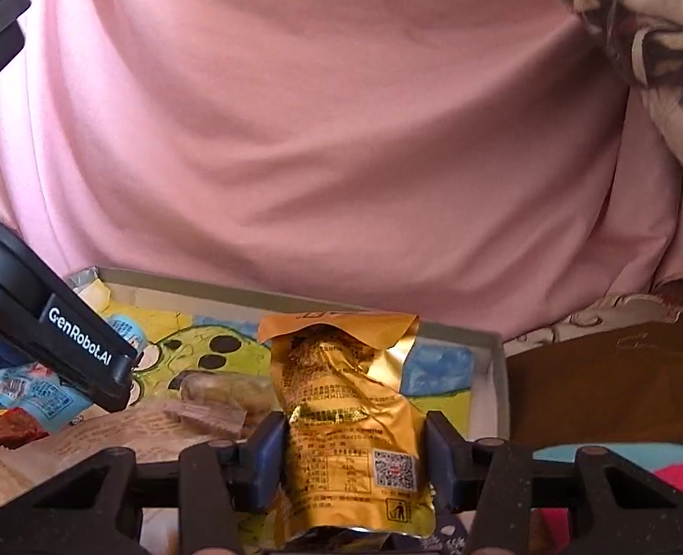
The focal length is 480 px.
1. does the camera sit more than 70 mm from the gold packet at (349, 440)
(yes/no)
yes
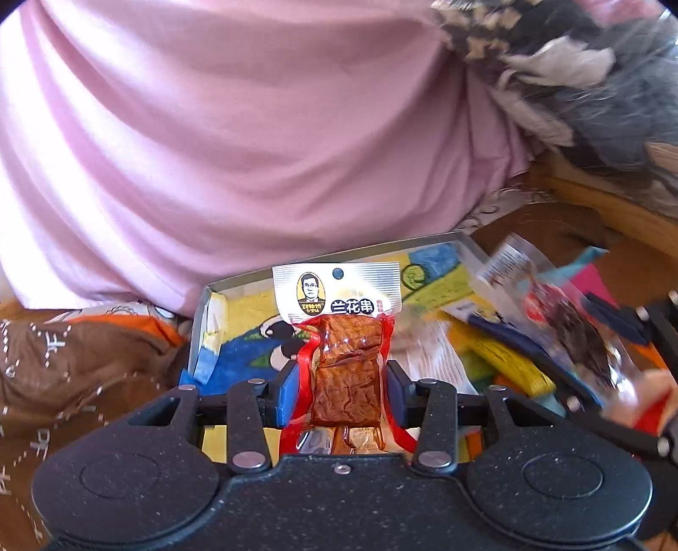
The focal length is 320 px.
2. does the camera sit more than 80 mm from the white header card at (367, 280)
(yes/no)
yes
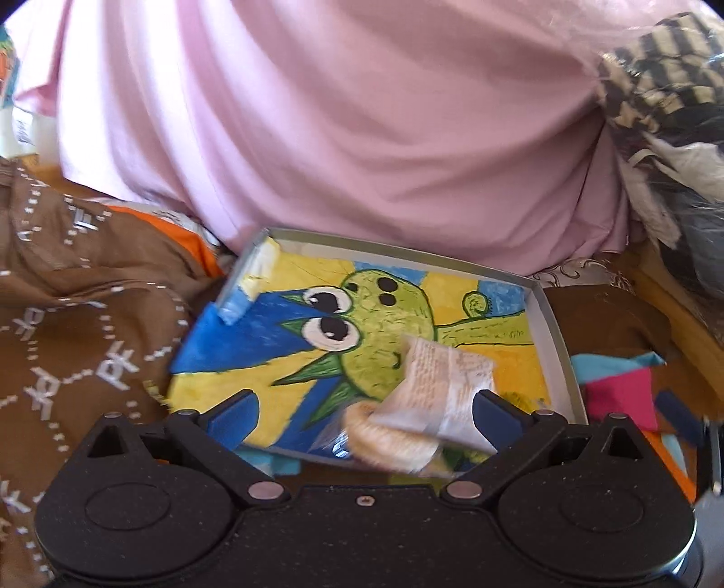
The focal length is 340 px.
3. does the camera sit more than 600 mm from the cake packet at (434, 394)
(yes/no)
no
